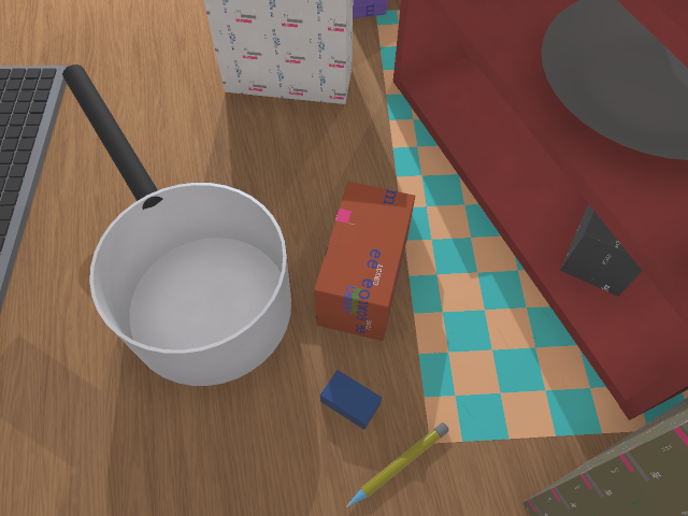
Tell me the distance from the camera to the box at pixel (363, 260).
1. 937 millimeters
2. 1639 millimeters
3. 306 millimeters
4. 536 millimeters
4.
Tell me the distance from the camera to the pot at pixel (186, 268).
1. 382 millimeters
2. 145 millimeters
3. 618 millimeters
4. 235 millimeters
3.
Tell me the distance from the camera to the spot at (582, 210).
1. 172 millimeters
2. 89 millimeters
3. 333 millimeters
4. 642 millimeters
4.
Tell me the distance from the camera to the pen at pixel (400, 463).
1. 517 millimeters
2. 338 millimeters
1.
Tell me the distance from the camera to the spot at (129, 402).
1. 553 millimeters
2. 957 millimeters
1.
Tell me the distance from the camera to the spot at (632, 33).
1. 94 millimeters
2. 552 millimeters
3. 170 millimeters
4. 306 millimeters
2.
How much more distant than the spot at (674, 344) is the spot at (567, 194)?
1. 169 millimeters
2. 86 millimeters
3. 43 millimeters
2.
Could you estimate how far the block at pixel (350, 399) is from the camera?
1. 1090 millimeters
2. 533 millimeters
2.
